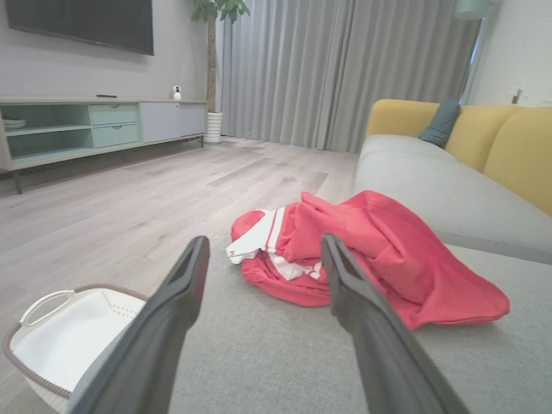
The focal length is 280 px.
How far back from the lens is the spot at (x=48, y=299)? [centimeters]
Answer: 57.0
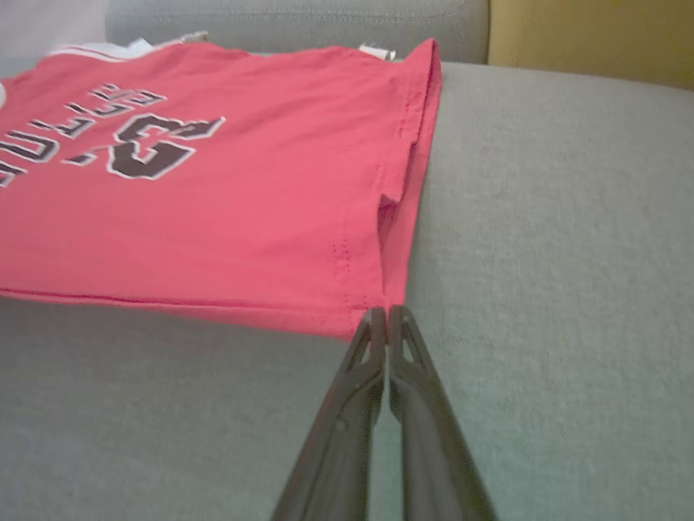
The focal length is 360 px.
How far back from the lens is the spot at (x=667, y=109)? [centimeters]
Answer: 28.6
